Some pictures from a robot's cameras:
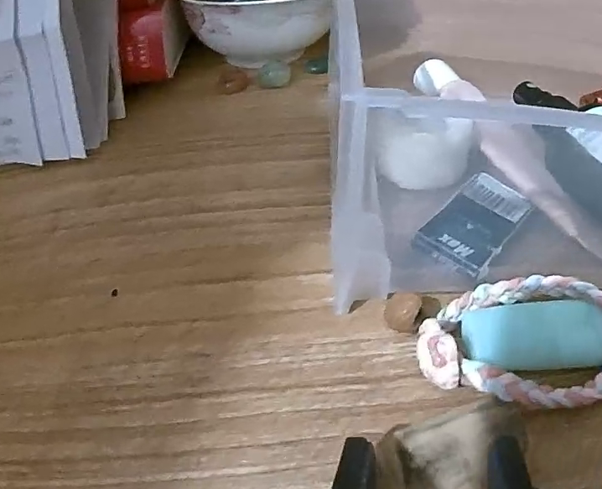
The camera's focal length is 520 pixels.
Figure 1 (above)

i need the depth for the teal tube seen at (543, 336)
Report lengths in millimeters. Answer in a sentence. In camera coordinates, the teal tube seen at (543, 336) has a depth of 142 mm.
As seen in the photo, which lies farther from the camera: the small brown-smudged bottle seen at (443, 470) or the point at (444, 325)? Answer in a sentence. As for the small brown-smudged bottle seen at (443, 470) and the point at (444, 325), the farther away is the point at (444, 325).
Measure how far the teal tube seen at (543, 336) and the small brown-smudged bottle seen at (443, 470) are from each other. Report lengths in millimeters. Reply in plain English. Straight-line distance, the teal tube seen at (543, 336) to the small brown-smudged bottle seen at (443, 470): 55 mm.
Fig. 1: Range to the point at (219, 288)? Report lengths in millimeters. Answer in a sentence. The distance between the lens and the point at (219, 288) is 179 mm.
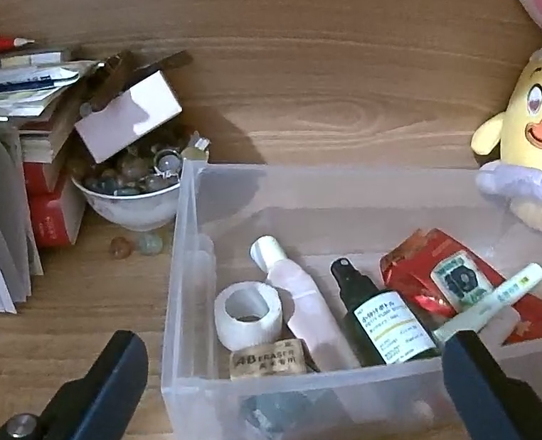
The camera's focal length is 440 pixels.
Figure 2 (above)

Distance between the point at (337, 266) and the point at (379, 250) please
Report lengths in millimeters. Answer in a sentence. The estimated distance from the point at (379, 250) to the point at (337, 266) is 72 mm.
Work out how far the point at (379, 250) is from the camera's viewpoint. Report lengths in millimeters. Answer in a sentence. From the lens, the point at (379, 250) is about 333 mm away.
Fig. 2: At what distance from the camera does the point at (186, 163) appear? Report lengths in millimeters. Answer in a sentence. Looking through the camera, the point at (186, 163) is about 271 mm away.
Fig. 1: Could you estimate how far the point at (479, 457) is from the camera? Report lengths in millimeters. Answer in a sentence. The camera's distance to the point at (479, 457) comes out to 118 mm.
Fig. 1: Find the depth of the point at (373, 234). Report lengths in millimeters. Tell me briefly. The point at (373, 234) sits 146 mm from the camera.
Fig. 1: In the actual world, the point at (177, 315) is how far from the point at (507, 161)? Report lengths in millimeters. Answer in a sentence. In the real scene, the point at (177, 315) and the point at (507, 161) are separated by 114 mm, point to point.
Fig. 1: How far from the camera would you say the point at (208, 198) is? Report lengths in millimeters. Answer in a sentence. The range from the camera to the point at (208, 198) is 215 mm.
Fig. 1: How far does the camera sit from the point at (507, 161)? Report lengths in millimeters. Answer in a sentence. Seen from the camera, the point at (507, 161) lies at a depth of 126 mm.
